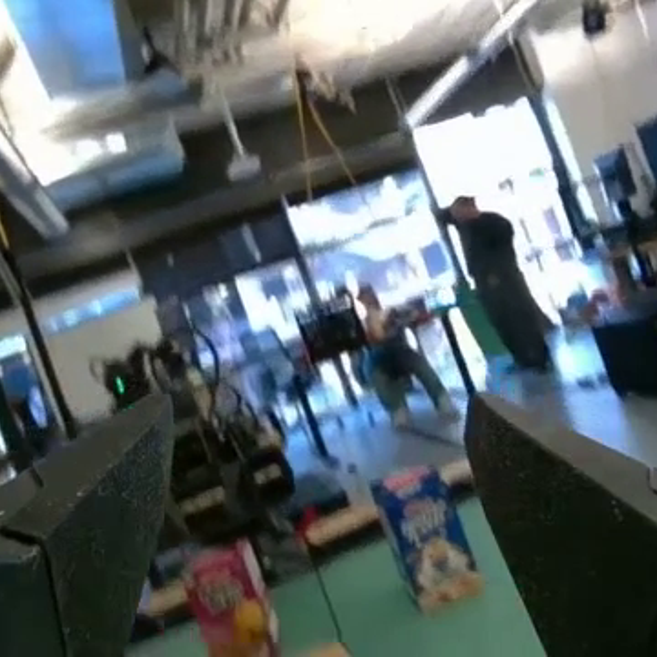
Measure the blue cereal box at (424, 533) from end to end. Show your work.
Physical span: about 14.1 cm
Edges: (401, 471), (450, 601)
Span in the image = sqrt((450 - 401)^2 + (601 - 471)^2) = 139 px
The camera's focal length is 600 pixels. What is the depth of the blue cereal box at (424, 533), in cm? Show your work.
Distance = focal length * physical span / span in the image = 600 * 14.1 / 139 = 60.9 cm
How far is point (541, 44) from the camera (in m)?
4.950
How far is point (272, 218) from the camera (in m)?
4.799
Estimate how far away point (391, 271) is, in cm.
492.7
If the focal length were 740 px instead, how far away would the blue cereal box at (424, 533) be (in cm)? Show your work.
Distance = focal length * physical span / span in the image = 740 * 14.1 / 139 = 75.1 cm
